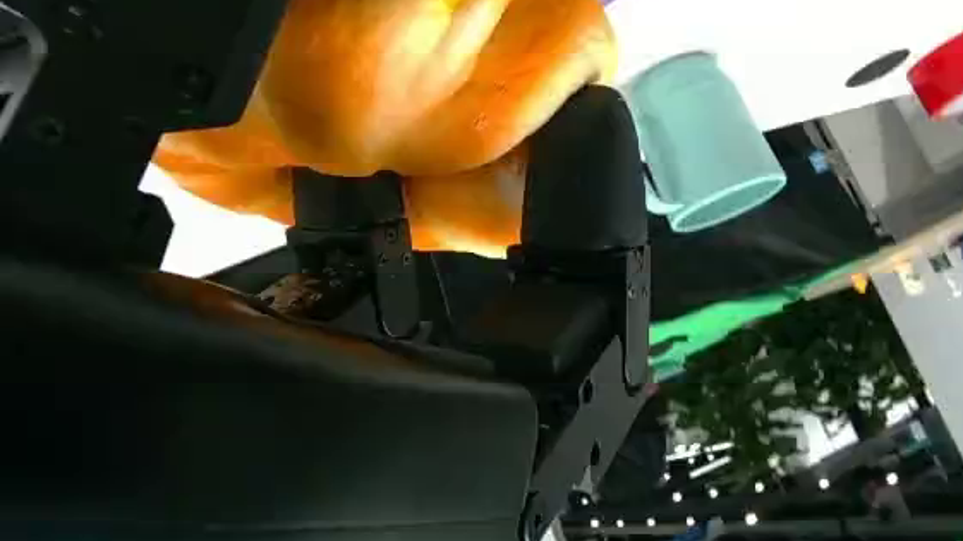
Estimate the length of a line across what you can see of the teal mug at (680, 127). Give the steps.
Physical size ≈ 11.4 cm
Edges: (647, 69), (732, 218)
Apparent size = √((732 - 647)² + (218 - 69)²) = 172 px
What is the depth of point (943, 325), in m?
2.178
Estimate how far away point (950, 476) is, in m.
4.004
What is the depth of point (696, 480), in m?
4.459
